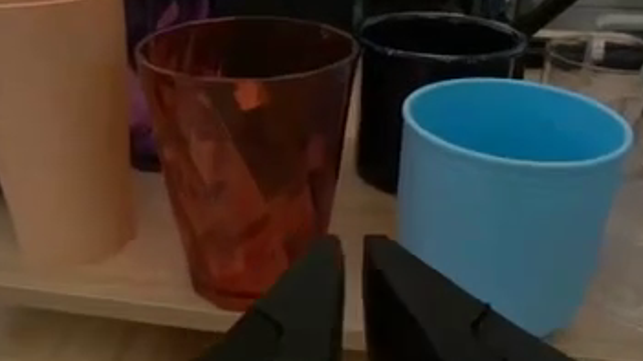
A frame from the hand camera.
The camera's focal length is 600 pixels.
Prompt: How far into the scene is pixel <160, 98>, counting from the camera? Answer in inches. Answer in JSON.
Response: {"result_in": 9}

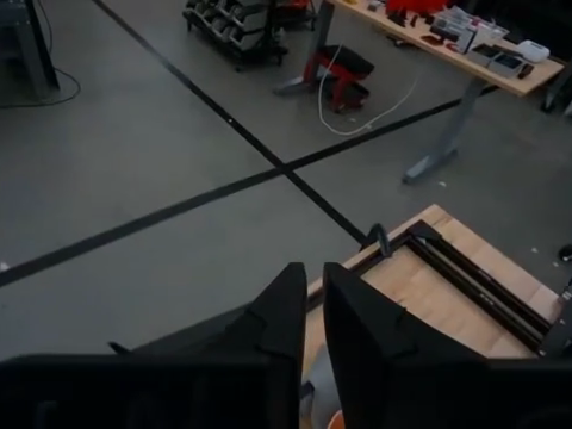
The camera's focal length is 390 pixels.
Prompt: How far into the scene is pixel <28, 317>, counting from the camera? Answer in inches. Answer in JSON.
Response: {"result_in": 58}

